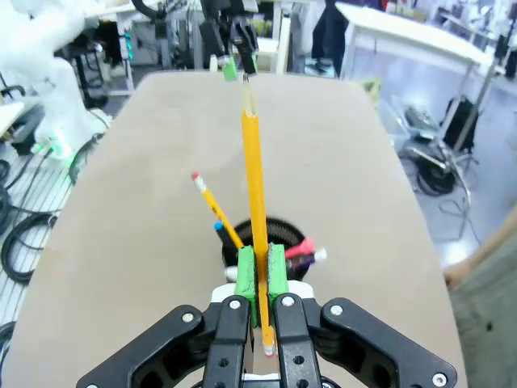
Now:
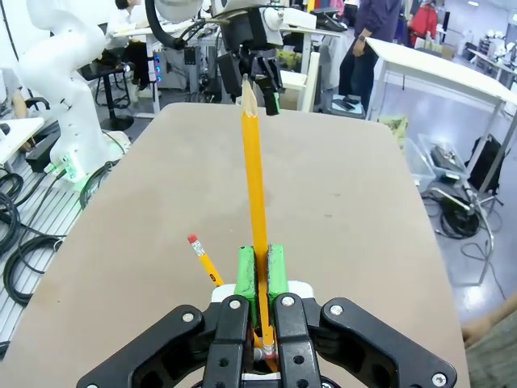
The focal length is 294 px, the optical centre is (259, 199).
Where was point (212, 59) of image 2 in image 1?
[183, 32]
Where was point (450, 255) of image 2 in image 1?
[428, 212]
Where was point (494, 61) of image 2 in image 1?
[468, 26]
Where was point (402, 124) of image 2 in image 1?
[375, 86]
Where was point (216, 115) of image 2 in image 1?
[195, 82]
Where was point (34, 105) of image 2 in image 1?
[8, 94]
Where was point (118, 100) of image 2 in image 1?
[91, 81]
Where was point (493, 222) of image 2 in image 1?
[469, 180]
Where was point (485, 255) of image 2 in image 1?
[463, 212]
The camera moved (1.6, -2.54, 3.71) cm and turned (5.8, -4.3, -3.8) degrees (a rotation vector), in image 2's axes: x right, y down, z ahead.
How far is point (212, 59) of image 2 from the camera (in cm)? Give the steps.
Match in image 1: (183, 32)
Lens distortion: too large to triangulate
Estimated depth ~ 266.5 cm
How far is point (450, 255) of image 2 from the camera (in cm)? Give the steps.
Match in image 1: (428, 212)
Lens distortion: too large to triangulate
Estimated depth ~ 140.8 cm
